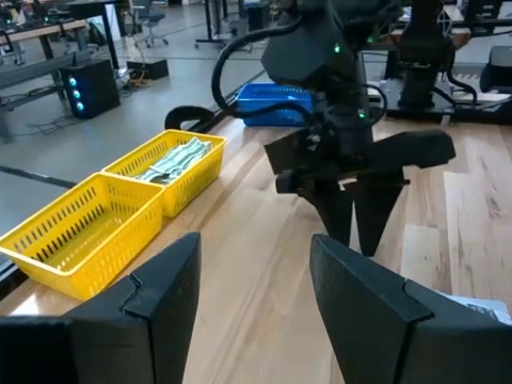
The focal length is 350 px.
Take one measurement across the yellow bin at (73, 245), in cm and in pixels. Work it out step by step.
Real size ≈ 16.5 cm
Opposite edges: (31, 277), (162, 187)
Size in the image = sqrt((162 - 31)^2 + (277 - 187)^2) = 159 px
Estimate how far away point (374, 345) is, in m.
0.07
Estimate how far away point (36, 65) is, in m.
3.22
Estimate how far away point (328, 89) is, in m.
0.32
